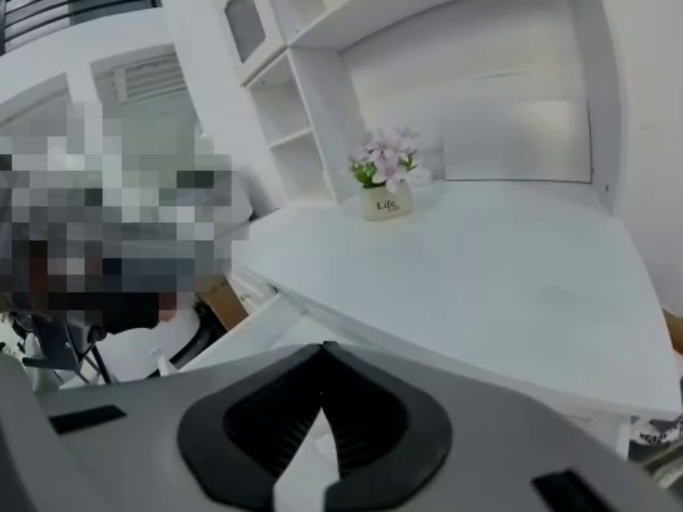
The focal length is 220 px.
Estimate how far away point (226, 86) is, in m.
1.200
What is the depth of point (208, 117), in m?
1.574
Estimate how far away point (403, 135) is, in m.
0.432
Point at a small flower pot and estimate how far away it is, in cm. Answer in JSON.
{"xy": [379, 207], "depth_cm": 48.9}
